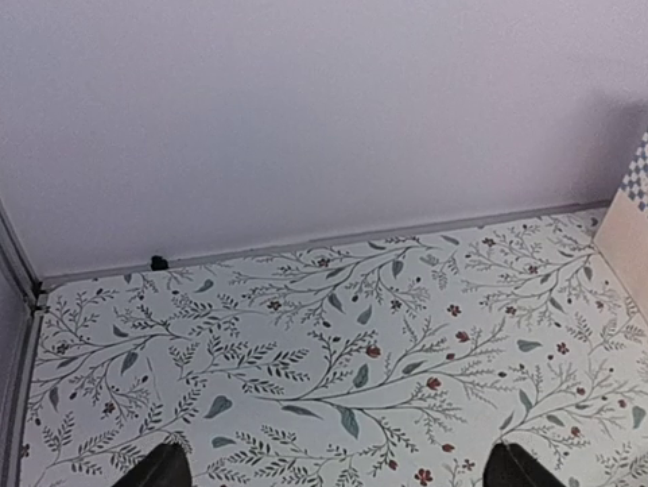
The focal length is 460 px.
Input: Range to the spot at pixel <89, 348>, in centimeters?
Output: ~47.2 cm.
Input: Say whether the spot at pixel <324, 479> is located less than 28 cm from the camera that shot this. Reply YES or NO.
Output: NO.
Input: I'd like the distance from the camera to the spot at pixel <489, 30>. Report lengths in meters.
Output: ~0.482 m.
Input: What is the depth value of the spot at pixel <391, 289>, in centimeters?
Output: ~55.5 cm.
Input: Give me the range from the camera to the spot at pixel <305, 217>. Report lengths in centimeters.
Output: ~60.7 cm.
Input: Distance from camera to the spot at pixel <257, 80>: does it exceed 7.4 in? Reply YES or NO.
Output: YES.
